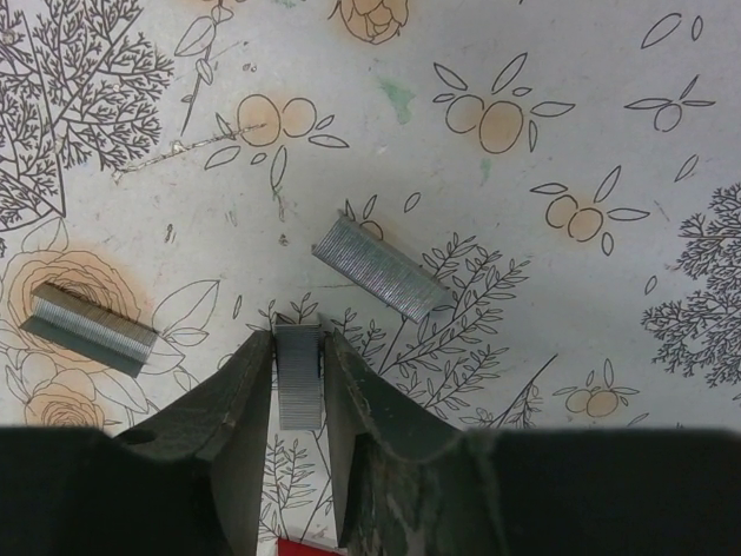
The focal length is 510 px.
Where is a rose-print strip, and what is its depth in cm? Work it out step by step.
Position in the image: (90, 329)
Edge pixels: (32, 304), (149, 355)
Span in the image = √((149 - 32)² + (355 - 304)²) = 128 px
Real span ≈ 3.5 cm
Depth = focal length × real span / span in the image = 510 × 3.5 / 128 = 13.9 cm
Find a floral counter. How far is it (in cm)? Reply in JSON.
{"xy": [561, 132], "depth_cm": 12.8}
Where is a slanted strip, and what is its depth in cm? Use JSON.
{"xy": [381, 267], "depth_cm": 13.5}
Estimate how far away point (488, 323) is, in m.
0.148
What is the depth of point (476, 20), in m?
0.118
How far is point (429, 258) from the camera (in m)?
0.141
